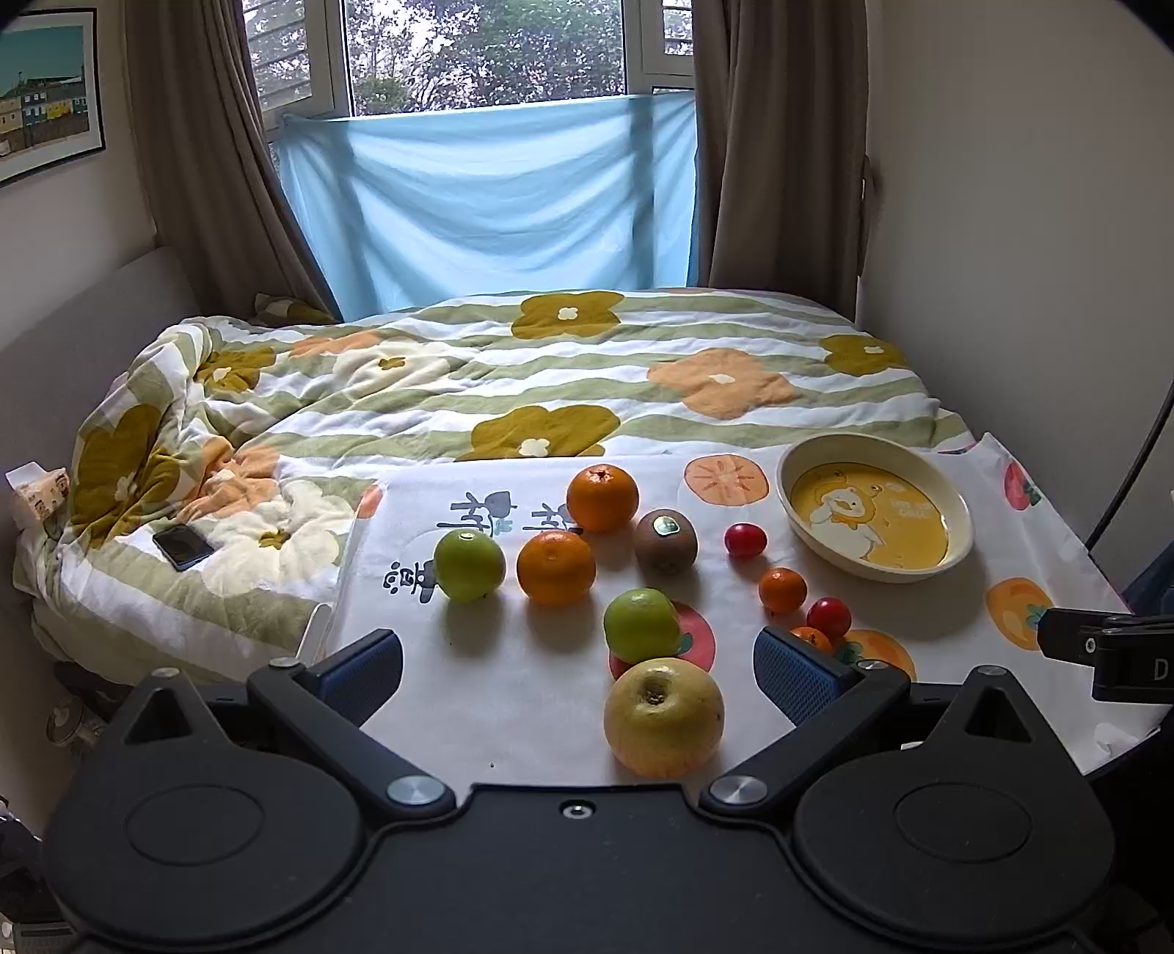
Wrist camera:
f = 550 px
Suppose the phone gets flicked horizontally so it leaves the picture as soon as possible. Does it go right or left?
Left.

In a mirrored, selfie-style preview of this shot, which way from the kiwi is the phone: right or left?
Right.

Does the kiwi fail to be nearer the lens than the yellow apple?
Yes.

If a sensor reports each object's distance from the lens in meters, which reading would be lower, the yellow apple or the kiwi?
The yellow apple.

